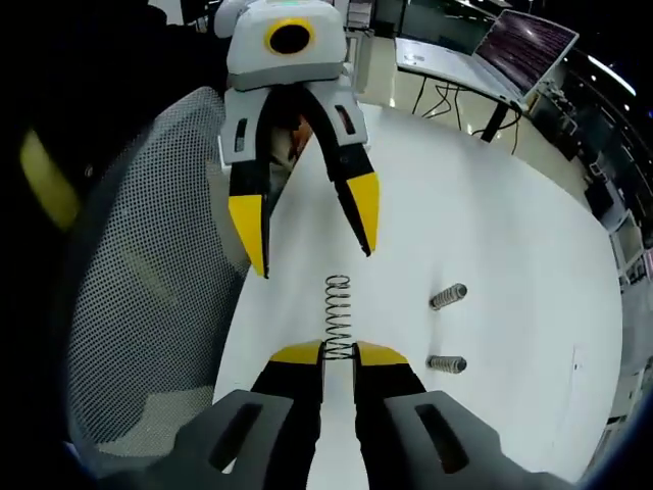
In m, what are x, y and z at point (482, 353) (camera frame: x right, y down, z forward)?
(0.176, 0.125, 0.192)

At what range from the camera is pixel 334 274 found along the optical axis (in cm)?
23.2

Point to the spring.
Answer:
[337, 307]

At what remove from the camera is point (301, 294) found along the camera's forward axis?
0.22 metres

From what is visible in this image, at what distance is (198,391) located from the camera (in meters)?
0.17

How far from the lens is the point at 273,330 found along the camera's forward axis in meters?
0.20

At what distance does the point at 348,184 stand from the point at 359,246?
5.16 inches

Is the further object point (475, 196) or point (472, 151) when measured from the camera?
point (472, 151)

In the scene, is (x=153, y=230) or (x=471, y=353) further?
(x=471, y=353)

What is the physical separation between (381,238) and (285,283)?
122 millimetres

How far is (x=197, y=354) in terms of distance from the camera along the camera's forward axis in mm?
187

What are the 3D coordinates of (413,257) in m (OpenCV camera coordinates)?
(0.093, 0.010, 0.243)

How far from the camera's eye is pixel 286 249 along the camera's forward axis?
24.3 centimetres

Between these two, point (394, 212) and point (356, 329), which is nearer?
point (356, 329)

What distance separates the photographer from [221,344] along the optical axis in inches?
8.89

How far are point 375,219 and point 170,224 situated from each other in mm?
184

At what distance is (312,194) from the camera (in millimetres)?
278

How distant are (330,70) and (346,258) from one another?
18.6cm
